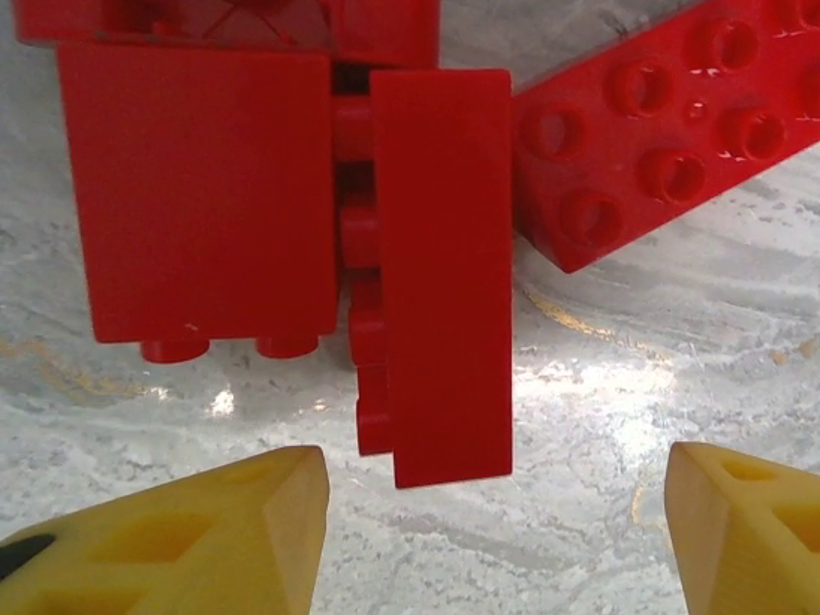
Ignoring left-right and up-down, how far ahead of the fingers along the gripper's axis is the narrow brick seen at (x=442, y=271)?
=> 0.006 m
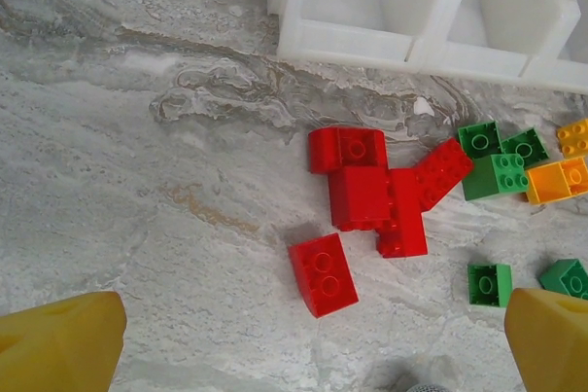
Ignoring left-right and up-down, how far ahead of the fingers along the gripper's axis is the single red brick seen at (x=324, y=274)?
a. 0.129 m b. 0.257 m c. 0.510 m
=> a.
